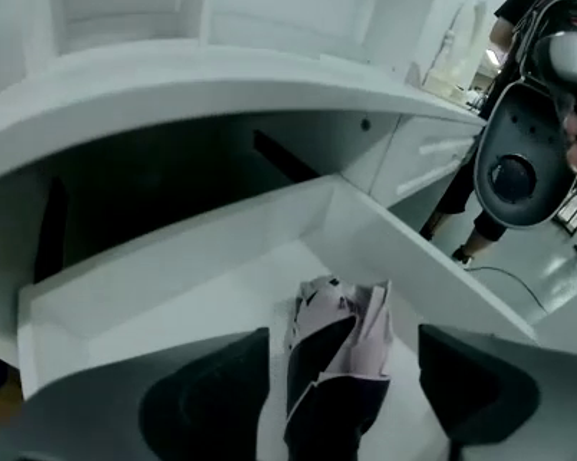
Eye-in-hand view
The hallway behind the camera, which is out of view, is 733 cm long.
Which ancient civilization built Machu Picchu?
Machu Picchu was built by the Inca.
Depth reading at the white drawer near <157, 285>? Measure in cm. Round it. Reply in plain English.
About 21 centimeters.
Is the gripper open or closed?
The gripper is open, with a gap between its two fingers.
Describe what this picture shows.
A gripper with dark fingertips is over a pulled-out white drawer, with a crumpled black and pale pinkish item between the fingers and a person standing in the background at the right.
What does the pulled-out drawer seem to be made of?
Painted wood or board
Tell me the distance between the camera and the surface at <402, 241>. Measure in cm. Round it. Reply in plain English.
It's about 21 centimeters away.
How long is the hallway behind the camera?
The hallway behind the camera is 733 cm long.
Camera distance of the surface at <254, 290>? Measure in cm. Round it. Reply in plain English.
The camera is 24 centimeters from the surface at <254, 290>.
